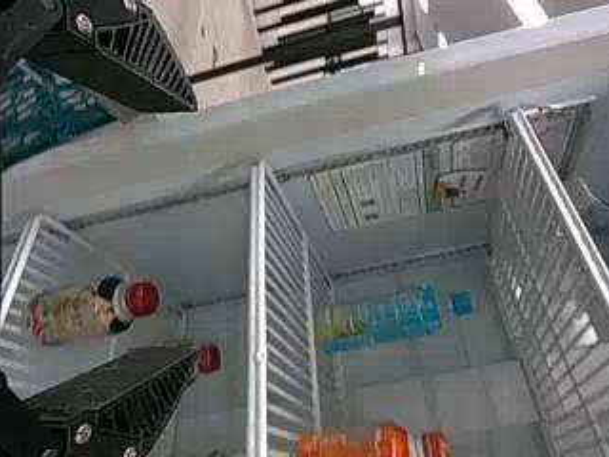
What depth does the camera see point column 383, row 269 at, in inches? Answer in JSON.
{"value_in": 28.3}
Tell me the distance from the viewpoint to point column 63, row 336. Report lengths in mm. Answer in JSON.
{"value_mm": 463}
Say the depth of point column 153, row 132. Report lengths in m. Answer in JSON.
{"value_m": 0.466}
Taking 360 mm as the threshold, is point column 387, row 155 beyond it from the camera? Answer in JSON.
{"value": true}
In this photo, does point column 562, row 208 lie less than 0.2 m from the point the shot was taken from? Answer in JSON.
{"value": false}
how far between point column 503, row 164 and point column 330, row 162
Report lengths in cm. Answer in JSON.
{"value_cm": 21.8}
